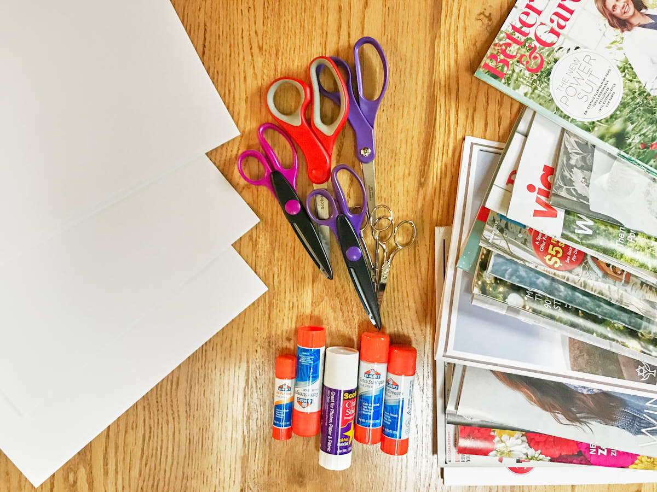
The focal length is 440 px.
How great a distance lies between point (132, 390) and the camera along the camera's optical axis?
64cm

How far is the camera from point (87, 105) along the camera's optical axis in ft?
1.92

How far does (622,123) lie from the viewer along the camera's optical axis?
0.58 meters

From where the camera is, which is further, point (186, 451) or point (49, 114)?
point (186, 451)

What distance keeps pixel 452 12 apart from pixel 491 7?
5 centimetres

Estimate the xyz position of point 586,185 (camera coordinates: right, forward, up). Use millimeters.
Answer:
(340, 577, 80)

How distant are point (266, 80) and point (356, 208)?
0.23 metres

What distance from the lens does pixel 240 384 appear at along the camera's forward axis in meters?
0.68

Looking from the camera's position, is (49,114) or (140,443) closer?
(49,114)

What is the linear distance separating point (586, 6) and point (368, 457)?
718 mm

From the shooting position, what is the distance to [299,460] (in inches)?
27.1

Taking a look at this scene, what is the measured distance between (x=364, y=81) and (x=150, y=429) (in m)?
0.62

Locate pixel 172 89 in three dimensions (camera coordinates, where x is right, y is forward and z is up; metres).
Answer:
(-0.22, 0.61, 0.22)

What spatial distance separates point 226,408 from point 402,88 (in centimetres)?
55

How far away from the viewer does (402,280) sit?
660 millimetres

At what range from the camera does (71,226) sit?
0.59 metres

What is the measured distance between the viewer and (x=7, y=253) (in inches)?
22.5

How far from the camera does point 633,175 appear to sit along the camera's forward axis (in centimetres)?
58

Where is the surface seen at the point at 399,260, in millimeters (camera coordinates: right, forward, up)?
(107, 656, -22)

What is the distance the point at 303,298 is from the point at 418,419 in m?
0.26
